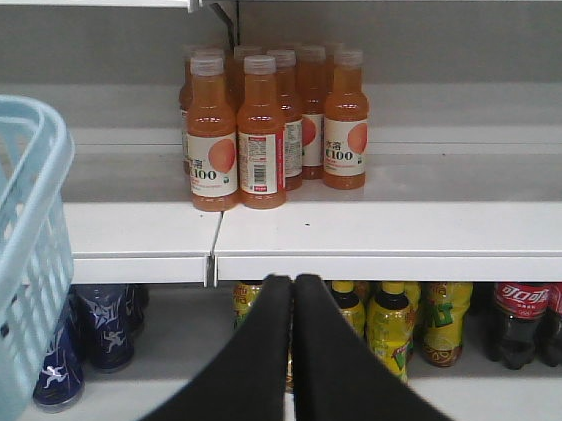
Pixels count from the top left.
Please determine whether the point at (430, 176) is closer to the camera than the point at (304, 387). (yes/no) no
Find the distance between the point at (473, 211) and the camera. 67.1 cm
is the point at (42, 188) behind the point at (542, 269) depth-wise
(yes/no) no
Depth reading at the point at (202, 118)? 62.5 cm
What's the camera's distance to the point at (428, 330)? 80.9 cm
